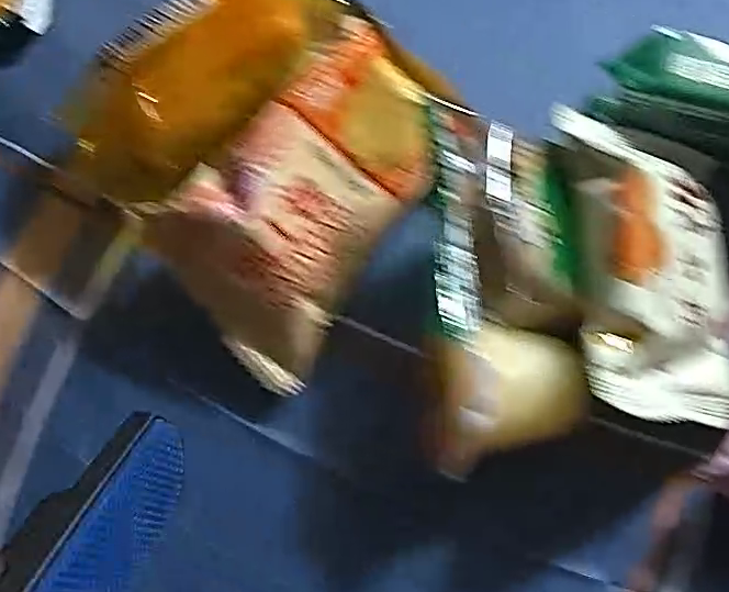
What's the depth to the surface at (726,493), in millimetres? 156 millimetres.
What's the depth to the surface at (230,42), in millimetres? 203 millimetres.
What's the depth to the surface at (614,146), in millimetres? 168 millimetres.
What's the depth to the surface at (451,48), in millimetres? 232 millimetres.
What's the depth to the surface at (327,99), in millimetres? 186 millimetres.
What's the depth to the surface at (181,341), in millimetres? 208 millimetres.
